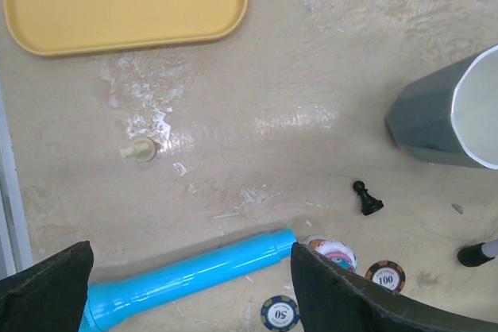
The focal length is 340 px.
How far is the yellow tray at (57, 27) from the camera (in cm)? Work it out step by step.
Actual size ≈ 20.9 cm
Edge pixels: (9, 28), (234, 28)
Size in the image = 234 - 9 = 225 px
Depth = focal length · actual size / size in the image = 340 · 20.9 / 225 = 31.6 cm
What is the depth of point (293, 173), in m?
0.33
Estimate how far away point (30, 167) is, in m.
0.34
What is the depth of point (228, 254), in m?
0.32
